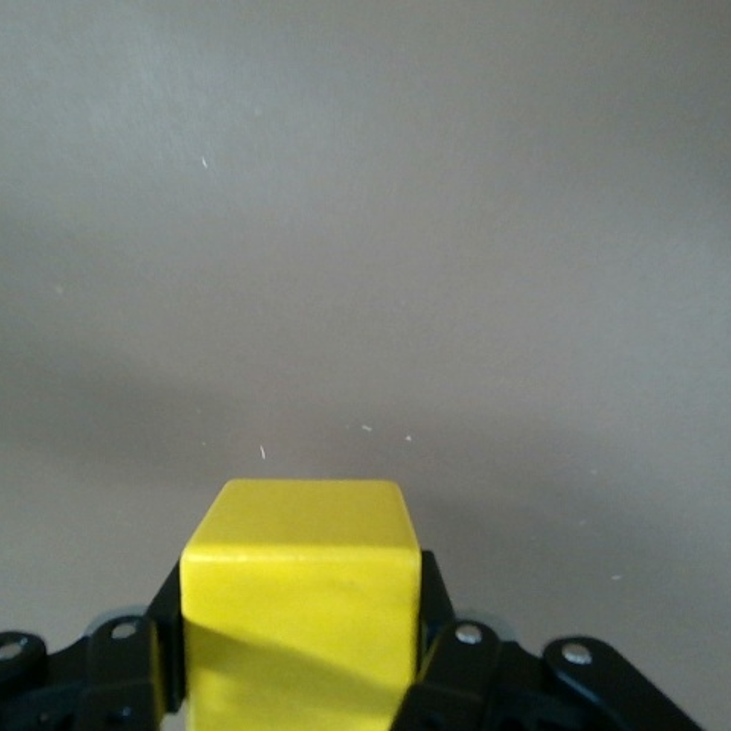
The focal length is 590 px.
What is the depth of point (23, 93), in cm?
27.7
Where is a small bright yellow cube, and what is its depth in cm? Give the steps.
Pixel: (299, 570)
Edge pixels: (183, 605), (418, 605)
Size in pixels = 418 - 183 = 235 px
True size: about 4.9 cm
Depth = focal length * true size / size in pixels = 590 * 4.9 / 235 = 12.3 cm
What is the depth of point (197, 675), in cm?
12.3
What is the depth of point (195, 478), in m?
0.301
